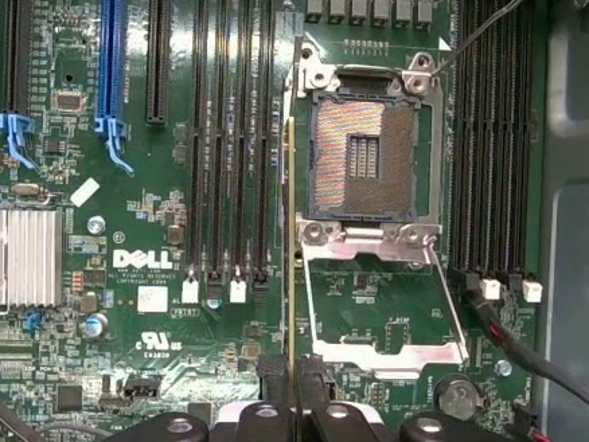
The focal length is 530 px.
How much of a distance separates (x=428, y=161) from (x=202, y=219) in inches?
4.35

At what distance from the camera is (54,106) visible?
0.752 feet

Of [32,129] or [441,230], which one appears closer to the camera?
[32,129]

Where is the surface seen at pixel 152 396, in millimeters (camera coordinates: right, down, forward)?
(-64, 80, 237)

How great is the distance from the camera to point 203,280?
0.24m

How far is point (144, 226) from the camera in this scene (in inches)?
9.33

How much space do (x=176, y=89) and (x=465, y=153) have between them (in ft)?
0.46

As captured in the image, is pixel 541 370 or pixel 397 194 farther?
pixel 397 194

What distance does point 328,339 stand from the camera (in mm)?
252

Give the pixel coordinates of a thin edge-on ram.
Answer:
(289, 258)

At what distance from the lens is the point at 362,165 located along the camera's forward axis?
0.25 metres

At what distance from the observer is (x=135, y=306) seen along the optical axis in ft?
0.78

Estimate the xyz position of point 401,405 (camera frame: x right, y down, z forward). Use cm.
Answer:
(5.1, 8.9, 25.9)

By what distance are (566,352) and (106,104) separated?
0.776 ft

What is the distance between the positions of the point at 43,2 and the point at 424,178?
0.19 meters

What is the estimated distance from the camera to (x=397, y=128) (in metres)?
0.25

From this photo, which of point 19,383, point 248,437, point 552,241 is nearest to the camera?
point 248,437

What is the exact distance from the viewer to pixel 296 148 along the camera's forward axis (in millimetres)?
245
